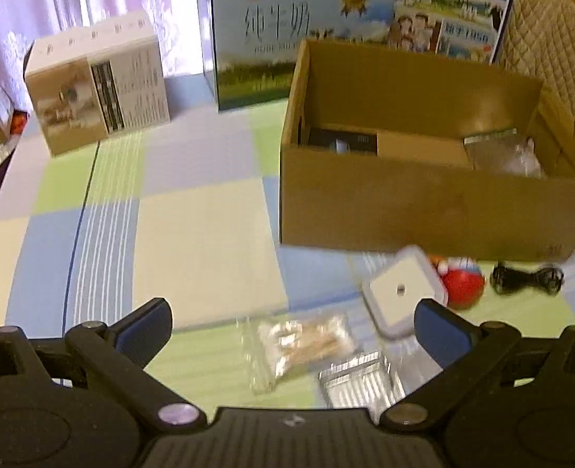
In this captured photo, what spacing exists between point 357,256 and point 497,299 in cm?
15.7

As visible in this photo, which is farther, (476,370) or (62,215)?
(62,215)

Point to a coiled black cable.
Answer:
(526,280)

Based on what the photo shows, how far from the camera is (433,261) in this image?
340mm

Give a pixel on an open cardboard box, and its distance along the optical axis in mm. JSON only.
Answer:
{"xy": [435, 201], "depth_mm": 318}

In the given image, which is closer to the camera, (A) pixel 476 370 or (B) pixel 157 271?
(A) pixel 476 370

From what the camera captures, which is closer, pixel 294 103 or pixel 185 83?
pixel 294 103

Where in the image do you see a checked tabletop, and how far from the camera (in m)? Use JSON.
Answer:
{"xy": [199, 209], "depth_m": 0.425}

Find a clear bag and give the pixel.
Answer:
[504,152]

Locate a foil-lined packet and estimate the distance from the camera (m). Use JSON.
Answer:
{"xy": [359, 380], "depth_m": 0.308}

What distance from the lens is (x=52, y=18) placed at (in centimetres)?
106.9

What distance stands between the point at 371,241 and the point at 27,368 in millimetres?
337

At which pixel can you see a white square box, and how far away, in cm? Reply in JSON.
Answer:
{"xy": [400, 297], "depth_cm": 32.2}

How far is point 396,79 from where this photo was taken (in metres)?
0.451

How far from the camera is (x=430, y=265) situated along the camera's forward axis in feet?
1.044

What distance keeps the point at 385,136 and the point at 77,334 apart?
1.614 feet

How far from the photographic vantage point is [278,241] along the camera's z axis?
40.1 cm

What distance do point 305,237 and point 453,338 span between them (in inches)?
10.91

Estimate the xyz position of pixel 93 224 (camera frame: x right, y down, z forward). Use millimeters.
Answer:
(-220, -9, 404)

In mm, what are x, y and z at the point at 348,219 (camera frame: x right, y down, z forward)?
(55, -13, 350)

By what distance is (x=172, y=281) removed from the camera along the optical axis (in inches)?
14.43

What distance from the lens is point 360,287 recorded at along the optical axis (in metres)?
0.368

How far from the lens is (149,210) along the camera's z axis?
420 millimetres
